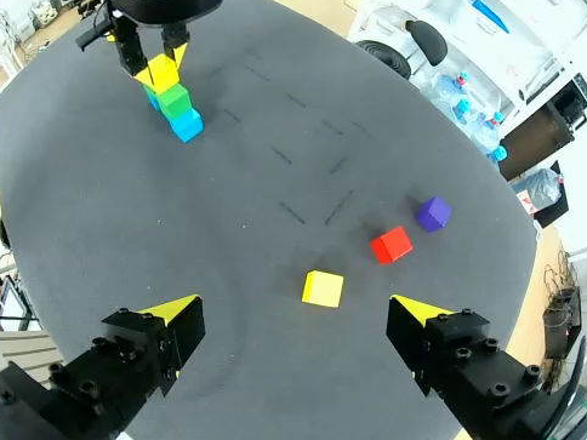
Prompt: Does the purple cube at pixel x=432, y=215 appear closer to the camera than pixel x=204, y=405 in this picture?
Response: no

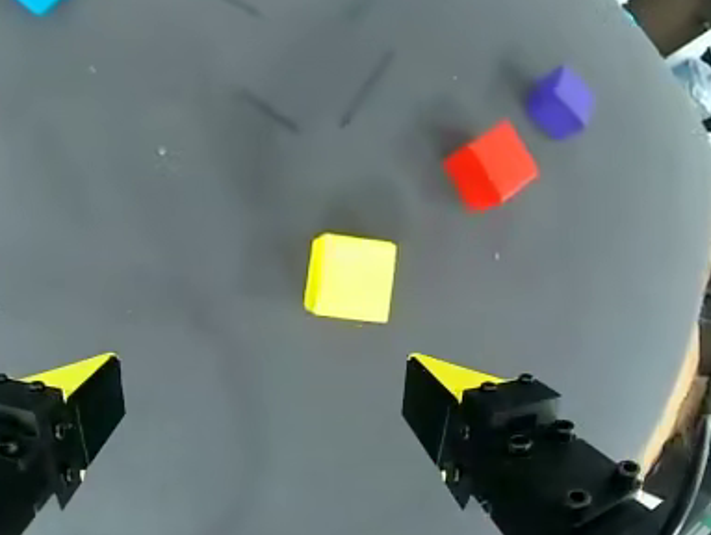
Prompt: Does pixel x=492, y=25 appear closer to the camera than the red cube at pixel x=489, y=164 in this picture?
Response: no

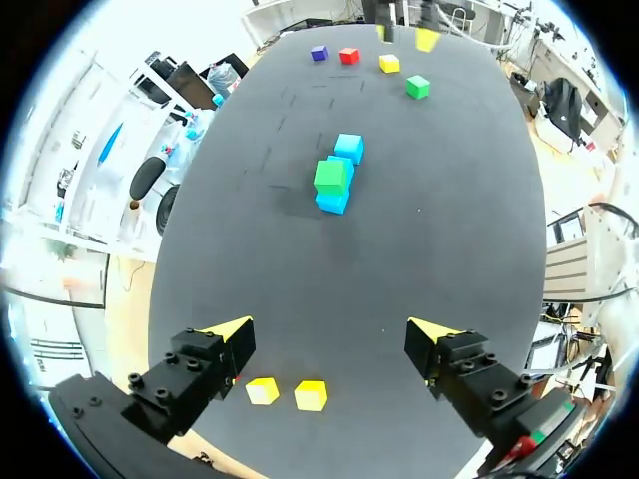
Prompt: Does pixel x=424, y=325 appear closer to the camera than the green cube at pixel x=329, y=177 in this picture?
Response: yes

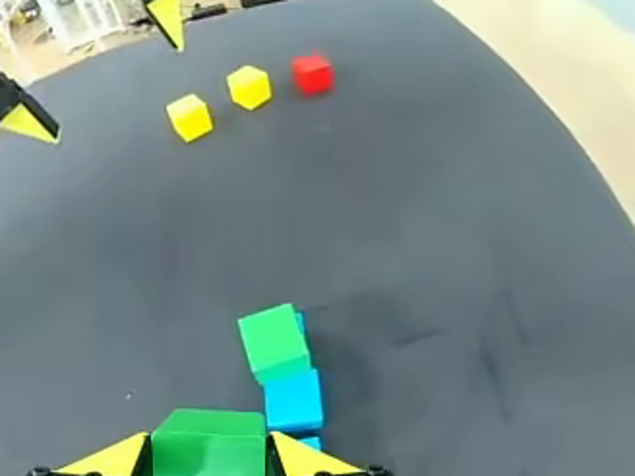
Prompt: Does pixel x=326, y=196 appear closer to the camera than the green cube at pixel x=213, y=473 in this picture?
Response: no

